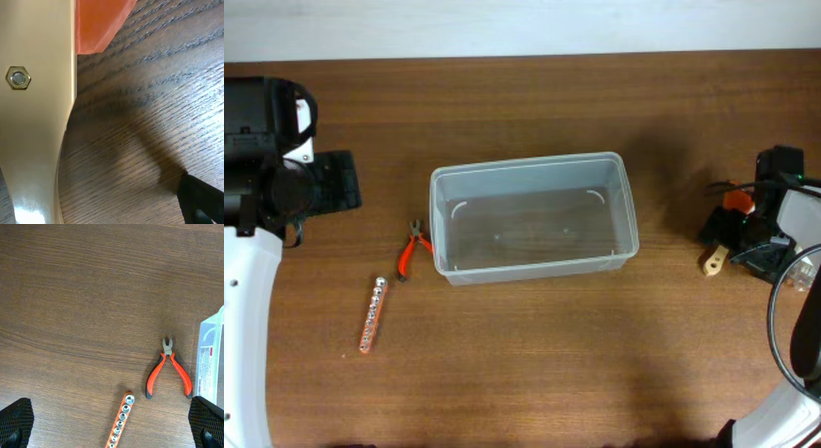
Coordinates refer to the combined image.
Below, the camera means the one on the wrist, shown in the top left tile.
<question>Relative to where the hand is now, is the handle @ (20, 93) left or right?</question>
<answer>Left</answer>
